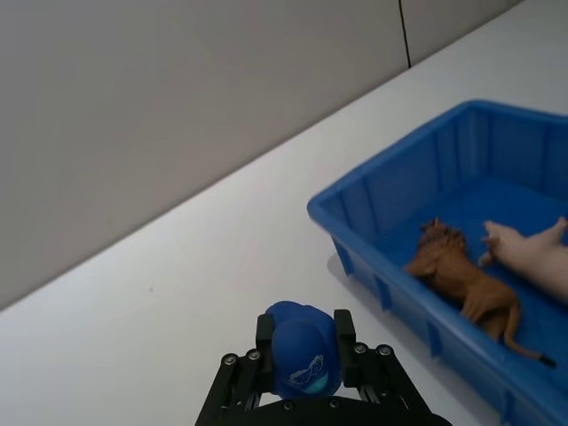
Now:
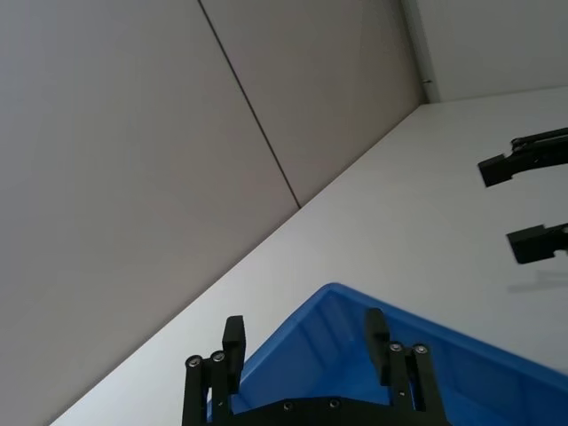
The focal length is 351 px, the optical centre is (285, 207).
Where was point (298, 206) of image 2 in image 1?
[409, 65]
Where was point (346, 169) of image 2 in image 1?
[470, 35]
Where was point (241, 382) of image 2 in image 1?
[370, 169]
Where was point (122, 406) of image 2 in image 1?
[224, 207]
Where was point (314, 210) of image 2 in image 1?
[429, 70]
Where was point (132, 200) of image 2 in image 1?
[251, 13]
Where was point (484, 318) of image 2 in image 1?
out of view
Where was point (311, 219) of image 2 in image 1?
[424, 77]
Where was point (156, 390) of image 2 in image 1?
[256, 199]
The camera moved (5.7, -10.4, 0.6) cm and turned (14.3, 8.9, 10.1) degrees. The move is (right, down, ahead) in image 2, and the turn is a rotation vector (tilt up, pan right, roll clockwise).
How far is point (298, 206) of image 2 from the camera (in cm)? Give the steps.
In image 1: (409, 65)
Lens distortion: small
With the camera's turn undone = (409, 65) rotated by (-14.3, -8.9, -10.1) degrees = (328, 150)
Shift in y = 150 - 206 = -56 px
Pixels from centre = 150 - 207 = -57 px
Depth = (focal length · move down - pixels from centre · move ahead) / shift = (351 · (-10.4) - (-57) · 0.6) / (-56) = (-3650.4 - (-34.2)) / (-56) = -3616.2 / (-56) = 64.6 cm
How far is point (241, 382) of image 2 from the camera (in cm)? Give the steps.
In image 1: (370, 169)
Lens distortion: small
With the camera's turn undone = (370, 169) rotated by (-14.3, -8.9, -10.1) degrees = (314, 247)
Shift in y = 247 - 382 = -135 px
Pixels from centre = 247 - 207 = 40 px
Depth = (focal length · move down - pixels from centre · move ahead) / shift = (351 · (-10.4) - 40 · 0.6) / (-135) = (-3650.4 - 24) / (-135) = -3674.4 / (-135) = 27.2 cm
